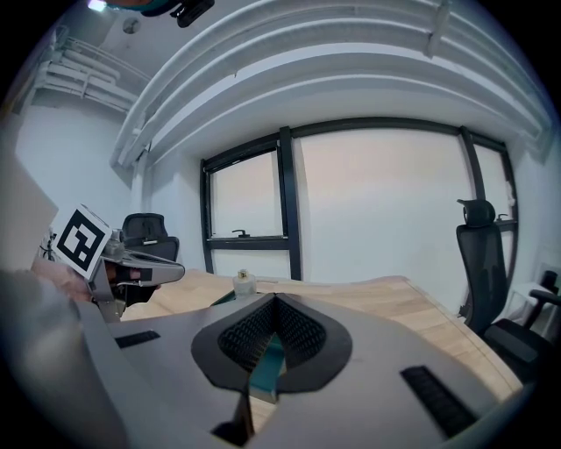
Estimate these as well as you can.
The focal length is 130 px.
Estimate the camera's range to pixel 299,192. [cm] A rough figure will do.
Somewhere near 95 cm.

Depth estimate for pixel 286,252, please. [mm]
About 973 mm.

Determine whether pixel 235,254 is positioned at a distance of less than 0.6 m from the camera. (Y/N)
N

